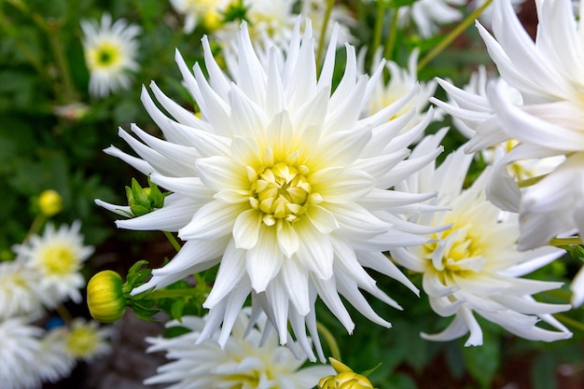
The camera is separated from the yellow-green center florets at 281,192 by 35.5 centimetres.
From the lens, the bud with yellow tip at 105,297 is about 37.0 centimetres away.
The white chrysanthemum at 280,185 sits 35.4 centimetres from the camera.
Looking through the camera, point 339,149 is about 34.8 centimetres away.
